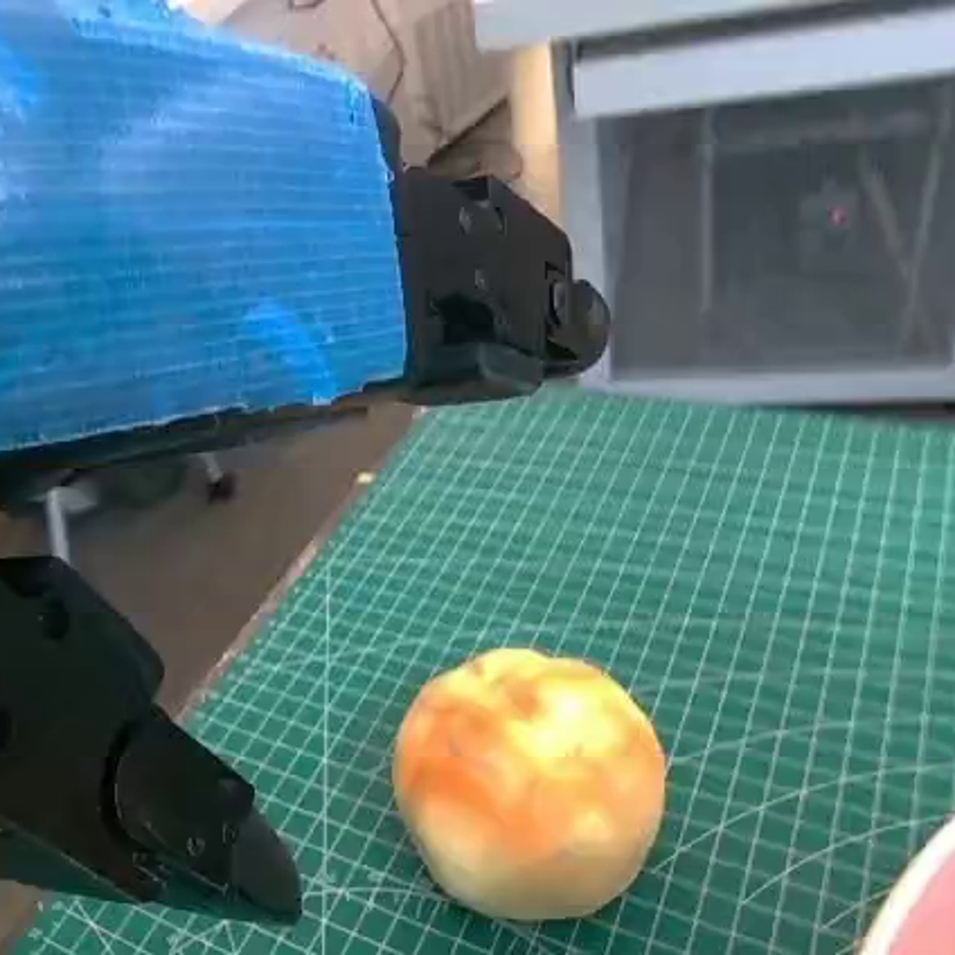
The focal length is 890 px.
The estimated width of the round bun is 7.5 centimeters.
